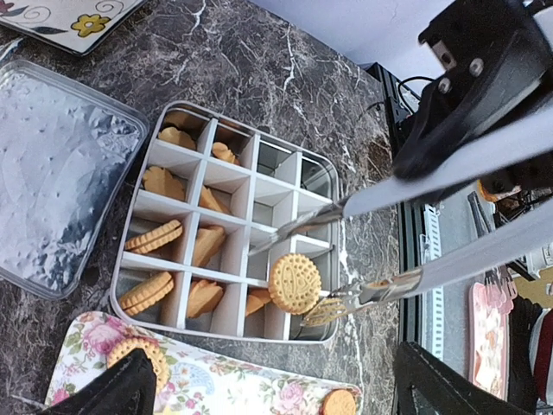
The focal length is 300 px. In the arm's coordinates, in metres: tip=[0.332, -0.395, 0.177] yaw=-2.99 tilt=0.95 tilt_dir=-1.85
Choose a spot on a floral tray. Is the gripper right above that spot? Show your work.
Floral tray: pixel (210, 384)
Spot straight below the gripper: (182, 344)
Offset right in the image ≈ 0.028 m
Offset up in the image ≈ -0.036 m
Image right, in the arm's axes = (cos(yaw), sin(yaw)) = (cos(-2.99), sin(-2.99)) = (-0.989, -0.151)
Image up, in the arm's axes = (-sin(yaw), cos(yaw)) = (0.151, -0.989)
Move = offset right × image right + offset up × image up = 0.028 × (-0.989, -0.151) + (-0.036) × (0.151, -0.989) = (-0.033, 0.031) m
New position = tip + move = (0.332, -0.395) + (-0.033, 0.031) = (0.299, -0.364) m
Length of the move = √((-0.033)² + 0.031²) = 0.045 m
Lined up (within 0.02 m)? 0.045 ≥ 0.02, so no
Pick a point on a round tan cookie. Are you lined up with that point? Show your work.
Round tan cookie: pixel (295, 281)
Spot straight below the gripper: (182, 344)
Offset right in the image ≈ 0.076 m
Offset up in the image ≈ 0.051 m
Image right, in the arm's axes = (cos(yaw), sin(yaw)) = (cos(-2.99), sin(-2.99)) = (-0.989, -0.151)
Image up, in the arm's axes = (-sin(yaw), cos(yaw)) = (0.151, -0.989)
Move = offset right × image right + offset up × image up = 0.076 × (-0.989, -0.151) + 0.051 × (0.151, -0.989) = (-0.067, -0.062) m
New position = tip + move = (0.332, -0.395) + (-0.067, -0.062) = (0.265, -0.457) m
Length of the move = √((-0.067)² + (-0.062)²) = 0.091 m
Lined up (within 0.02 m)? 0.091 ≥ 0.02, so no
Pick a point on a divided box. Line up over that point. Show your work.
Divided box: pixel (270, 163)
Spot straight below the gripper: (182, 344)
Offset right in the image ≈ 0.075 m
Offset up in the image ≈ 0.177 m
Image right, in the arm's axes = (cos(yaw), sin(yaw)) = (cos(-2.99), sin(-2.99)) = (-0.989, -0.151)
Image up, in the arm's axes = (-sin(yaw), cos(yaw)) = (0.151, -0.989)
Move = offset right × image right + offset up × image up = 0.075 × (-0.989, -0.151) + 0.177 × (0.151, -0.989) = (-0.047, -0.186) m
New position = tip + move = (0.332, -0.395) + (-0.047, -0.186) = (0.285, -0.581) m
Length of the move = √((-0.047)² + (-0.186)²) = 0.192 m
Already lined up (within 0.02 m)? 0.192 ≥ 0.02, so no
